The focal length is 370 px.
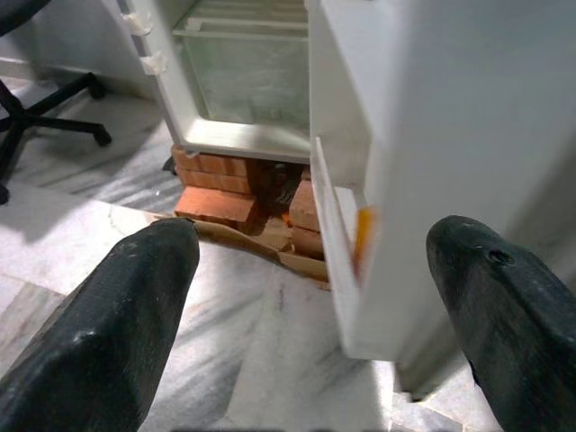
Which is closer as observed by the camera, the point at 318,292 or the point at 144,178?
the point at 318,292

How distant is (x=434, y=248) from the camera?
3.84 inches

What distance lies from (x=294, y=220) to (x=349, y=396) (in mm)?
379

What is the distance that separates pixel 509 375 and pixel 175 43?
0.836 meters

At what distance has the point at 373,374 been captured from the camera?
29.49 inches

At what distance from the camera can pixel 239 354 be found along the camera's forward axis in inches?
31.44

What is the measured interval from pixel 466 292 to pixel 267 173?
37.39 inches

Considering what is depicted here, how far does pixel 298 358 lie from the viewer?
30.88 inches

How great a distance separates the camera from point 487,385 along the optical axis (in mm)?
76

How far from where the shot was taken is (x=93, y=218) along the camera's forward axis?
105.2 cm

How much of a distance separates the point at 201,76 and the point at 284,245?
449 millimetres

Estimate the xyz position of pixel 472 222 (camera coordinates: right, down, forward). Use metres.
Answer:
(0.046, 0.001, 0.093)

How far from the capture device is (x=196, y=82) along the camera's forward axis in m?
0.831

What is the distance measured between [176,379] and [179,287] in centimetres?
79.4

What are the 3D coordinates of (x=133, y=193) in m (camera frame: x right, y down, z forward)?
(-0.486, -0.073, 1.101)

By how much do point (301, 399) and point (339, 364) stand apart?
0.107m

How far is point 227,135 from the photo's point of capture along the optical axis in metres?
0.864

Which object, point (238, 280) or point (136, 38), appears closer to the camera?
point (136, 38)

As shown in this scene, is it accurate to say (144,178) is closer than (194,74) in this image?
No

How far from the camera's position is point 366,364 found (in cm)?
76.3

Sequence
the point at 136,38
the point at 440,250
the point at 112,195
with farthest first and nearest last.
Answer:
the point at 112,195 > the point at 136,38 > the point at 440,250

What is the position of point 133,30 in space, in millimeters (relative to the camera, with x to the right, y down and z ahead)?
(-289, -340, 648)

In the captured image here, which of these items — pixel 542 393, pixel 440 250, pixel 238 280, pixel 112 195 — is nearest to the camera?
pixel 542 393
